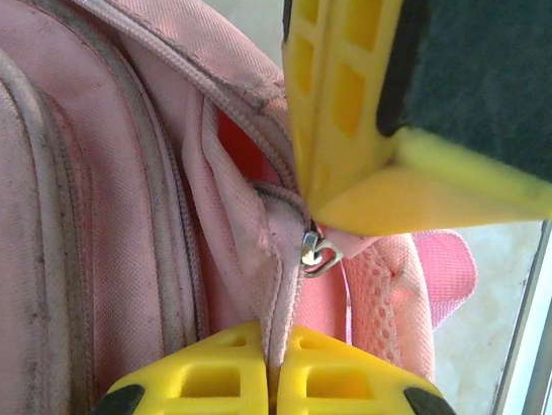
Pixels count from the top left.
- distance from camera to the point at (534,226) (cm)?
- approximately 18.0 centimetres
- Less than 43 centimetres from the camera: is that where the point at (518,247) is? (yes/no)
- yes
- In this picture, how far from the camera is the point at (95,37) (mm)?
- approximately 111 millimetres
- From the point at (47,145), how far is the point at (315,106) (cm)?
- approximately 6.6 centimetres
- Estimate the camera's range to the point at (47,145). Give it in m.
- approximately 0.093 metres
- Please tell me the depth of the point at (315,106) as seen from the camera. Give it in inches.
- approximately 2.7 inches
